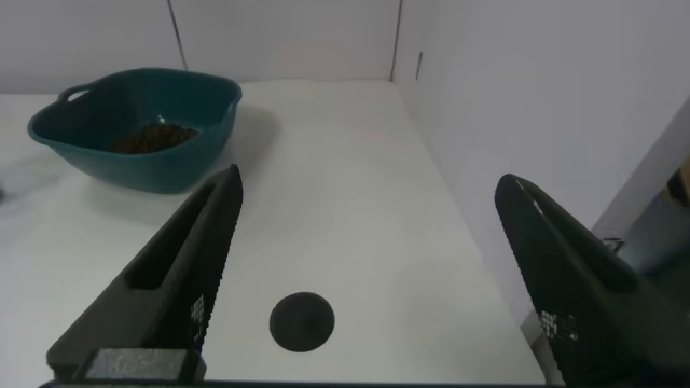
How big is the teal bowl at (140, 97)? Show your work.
Actual size ~ 21.5 cm
Edge pixels: (44, 108), (225, 142)
Size in the image = sqrt((225 - 44)**2 + (142 - 108)**2) = 184 px
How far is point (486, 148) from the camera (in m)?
0.38
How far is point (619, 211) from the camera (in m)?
0.23
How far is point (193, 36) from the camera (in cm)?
61.6
